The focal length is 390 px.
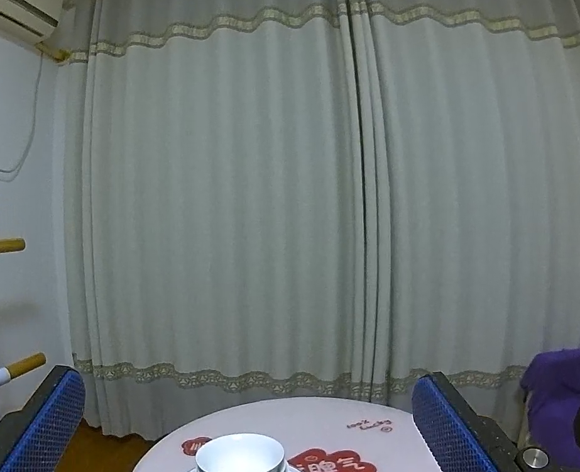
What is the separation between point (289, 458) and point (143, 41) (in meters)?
1.93

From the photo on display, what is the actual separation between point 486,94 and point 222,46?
3.938 feet

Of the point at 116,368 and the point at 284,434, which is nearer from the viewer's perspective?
the point at 284,434

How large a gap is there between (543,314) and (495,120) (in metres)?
0.86

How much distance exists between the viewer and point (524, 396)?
1524 mm

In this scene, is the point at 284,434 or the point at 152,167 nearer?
the point at 284,434

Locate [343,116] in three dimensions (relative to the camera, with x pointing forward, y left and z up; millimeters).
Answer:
(1603, -231, 496)

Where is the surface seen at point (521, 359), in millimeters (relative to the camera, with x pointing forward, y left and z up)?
(1517, -1072, -533)

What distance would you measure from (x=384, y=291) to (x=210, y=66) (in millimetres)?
1254

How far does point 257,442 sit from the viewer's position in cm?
52.7

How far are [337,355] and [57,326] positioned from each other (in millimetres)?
1479

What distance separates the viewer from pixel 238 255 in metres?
1.68

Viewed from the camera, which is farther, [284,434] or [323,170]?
[323,170]

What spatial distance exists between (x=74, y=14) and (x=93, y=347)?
6.233 feet

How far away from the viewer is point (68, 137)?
5.945ft

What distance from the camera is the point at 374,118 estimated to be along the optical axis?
1.55m

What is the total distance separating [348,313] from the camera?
64.24 inches

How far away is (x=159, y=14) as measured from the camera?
1.74m

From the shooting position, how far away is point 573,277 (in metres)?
1.49

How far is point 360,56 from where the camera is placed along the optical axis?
154.6 cm

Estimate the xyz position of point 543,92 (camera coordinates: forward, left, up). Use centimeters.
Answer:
(147.3, -119.3, 66.7)
